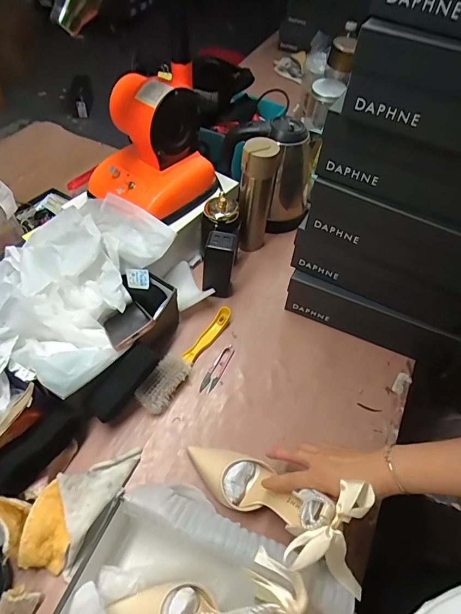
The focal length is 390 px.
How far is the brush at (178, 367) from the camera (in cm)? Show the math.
Opposite edges: (228, 306), (144, 408)
Real span across the view ≈ 23.0 cm
Apparent span = sqrt((228 - 144)^2 + (408 - 306)^2) = 132 px
Depth = focal length * real span / apparent span = 390 * 23.0 / 132 = 68.0 cm
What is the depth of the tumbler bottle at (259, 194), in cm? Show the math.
Opposite edges: (264, 137), (245, 251)
Real span across the view ≈ 23.5 cm
Apparent span = sqrt((264 - 245)^2 + (251 - 137)^2) = 116 px
Depth = focal length * real span / apparent span = 390 * 23.5 / 116 = 79.0 cm
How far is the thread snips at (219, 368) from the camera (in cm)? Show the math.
Opposite edges: (230, 345), (201, 392)
Real span across the view ≈ 9.7 cm
Apparent span = sqrt((230 - 201)^2 + (392 - 345)^2) = 55 px
Depth = focal length * real span / apparent span = 390 * 9.7 / 55 = 68.8 cm
